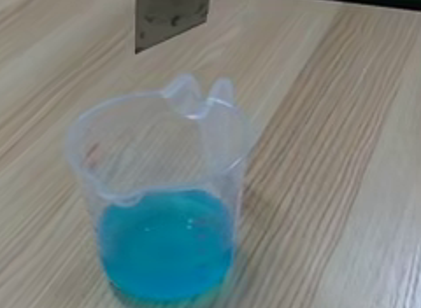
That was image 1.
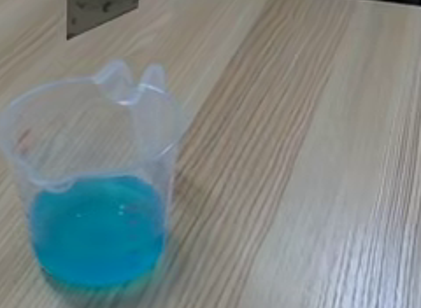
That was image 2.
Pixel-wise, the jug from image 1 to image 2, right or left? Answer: Left
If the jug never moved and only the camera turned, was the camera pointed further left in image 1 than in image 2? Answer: Yes
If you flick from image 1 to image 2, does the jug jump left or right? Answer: Left
